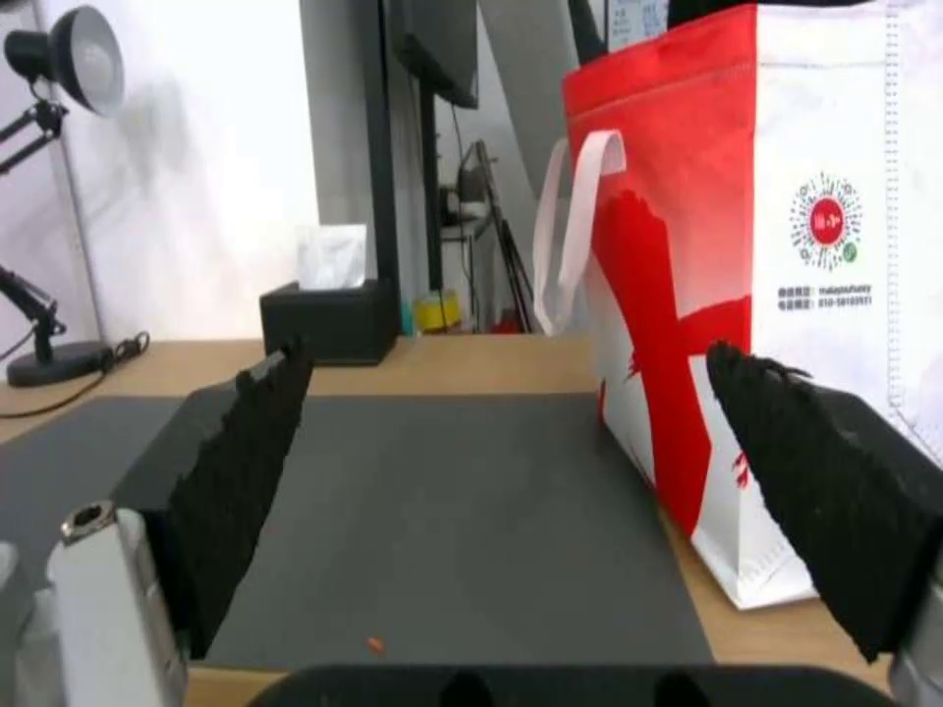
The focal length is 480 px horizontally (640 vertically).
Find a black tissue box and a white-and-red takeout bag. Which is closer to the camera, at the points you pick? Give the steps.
Black tissue box: pixel (349, 327), depth ≈ 77.8 cm
White-and-red takeout bag: pixel (757, 145), depth ≈ 28.8 cm
Comparison: 28.8 < 77.8
Closer: white-and-red takeout bag
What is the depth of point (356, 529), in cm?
42.0
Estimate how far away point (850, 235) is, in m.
0.293
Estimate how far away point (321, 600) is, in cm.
35.1
